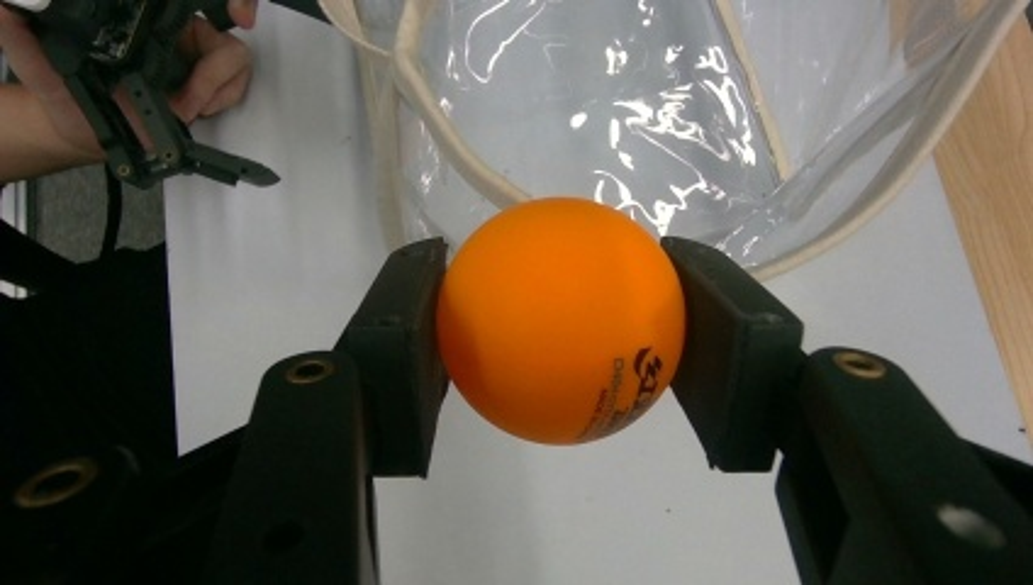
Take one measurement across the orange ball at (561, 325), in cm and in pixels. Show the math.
Physical span: about 4.4 cm
Edge pixels: (561, 198), (561, 444)
Span in the image = 444 - 198 = 246 px
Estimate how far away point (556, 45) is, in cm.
36.0
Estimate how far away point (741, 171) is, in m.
0.334
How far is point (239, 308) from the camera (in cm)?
34.4
